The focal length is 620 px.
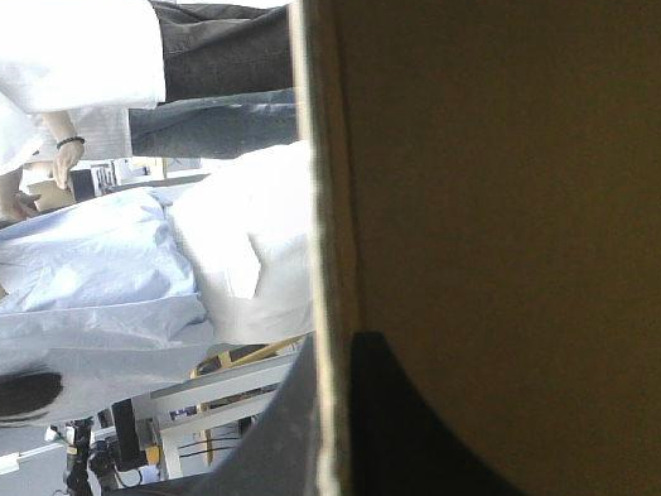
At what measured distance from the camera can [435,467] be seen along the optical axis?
0.07 meters

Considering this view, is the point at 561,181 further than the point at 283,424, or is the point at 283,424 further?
the point at 561,181

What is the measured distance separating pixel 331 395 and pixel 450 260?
0.238ft

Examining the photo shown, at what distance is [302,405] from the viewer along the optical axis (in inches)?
3.56

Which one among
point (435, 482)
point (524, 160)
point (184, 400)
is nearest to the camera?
point (435, 482)

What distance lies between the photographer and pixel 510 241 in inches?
6.15

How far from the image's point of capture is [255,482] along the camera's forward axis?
7.2 cm

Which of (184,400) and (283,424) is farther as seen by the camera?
(184,400)

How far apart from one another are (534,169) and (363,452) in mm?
98

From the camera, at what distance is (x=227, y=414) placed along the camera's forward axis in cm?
203.2

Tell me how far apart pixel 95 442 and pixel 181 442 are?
27.9cm

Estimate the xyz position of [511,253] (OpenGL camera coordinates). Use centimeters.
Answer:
(4.5, -0.1, -15.6)

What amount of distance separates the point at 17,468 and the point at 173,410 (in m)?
0.71

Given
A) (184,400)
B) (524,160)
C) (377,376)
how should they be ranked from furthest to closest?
(184,400) > (524,160) > (377,376)

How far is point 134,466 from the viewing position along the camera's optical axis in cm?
180.5

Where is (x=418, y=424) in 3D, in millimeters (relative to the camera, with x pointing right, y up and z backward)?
(12, -24, -85)

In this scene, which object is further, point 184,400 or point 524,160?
point 184,400

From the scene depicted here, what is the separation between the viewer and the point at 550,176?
0.506 ft

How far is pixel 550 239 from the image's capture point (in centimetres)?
15.6

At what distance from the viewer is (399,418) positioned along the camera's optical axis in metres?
0.09

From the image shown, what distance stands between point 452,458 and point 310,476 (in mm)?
17

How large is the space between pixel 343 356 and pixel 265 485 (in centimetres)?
3.5

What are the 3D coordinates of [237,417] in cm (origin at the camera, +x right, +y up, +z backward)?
(-29.8, -54.4, -205.3)
